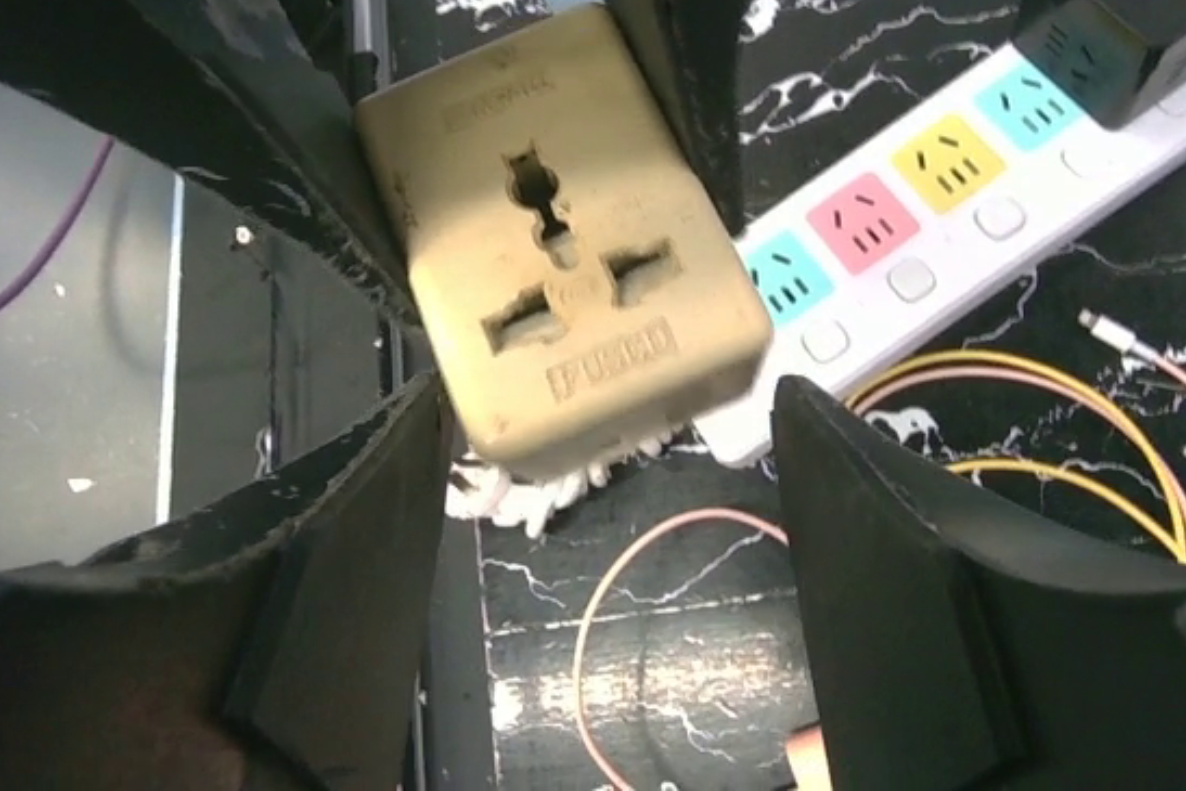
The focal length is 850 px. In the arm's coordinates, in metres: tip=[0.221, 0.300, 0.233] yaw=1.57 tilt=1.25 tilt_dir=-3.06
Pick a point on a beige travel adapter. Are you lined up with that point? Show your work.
Beige travel adapter: pixel (593, 308)
Spot straight below the gripper: (612, 390)
Offset right in the image: about 0.006 m (measured in the arm's xy plane; from this camera angle, the point appears left of the landing spot)
Offset up in the image: about 0.004 m
Image right, in the arm's axes = (cos(yaw), sin(yaw)) = (cos(1.57), sin(1.57)) = (0.001, 1.000)
Image up, in the arm's axes = (-sin(yaw), cos(yaw)) = (-1.000, 0.001)
Move = offset right * image right + offset up * image up = 0.006 * (0.001, 1.000) + 0.004 * (-1.000, 0.001) = (-0.004, 0.006) m
New position = tip + move = (0.221, 0.300) + (-0.004, 0.006) = (0.217, 0.306) m
Distance to move = sqrt((-0.004)^2 + 0.006^2) = 0.007 m
Lined up (within 0.02 m)? 0.007 < 0.02, so yes
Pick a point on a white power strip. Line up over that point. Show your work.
White power strip: pixel (996, 172)
Spot straight below the gripper: (612, 390)
Offset right in the image: about 0.108 m
Offset up in the image: about 0.125 m
Image right, in the arm's axes = (cos(yaw), sin(yaw)) = (cos(1.57), sin(1.57)) = (0.001, 1.000)
Image up, in the arm's axes = (-sin(yaw), cos(yaw)) = (-1.000, 0.001)
Move = offset right * image right + offset up * image up = 0.108 * (0.001, 1.000) + 0.125 * (-1.000, 0.001) = (-0.125, 0.108) m
New position = tip + move = (0.221, 0.300) + (-0.125, 0.108) = (0.096, 0.408) m
Distance to move = sqrt((-0.125)^2 + 0.108^2) = 0.165 m
Already lined up (within 0.02 m)? 0.165 >= 0.02, so no
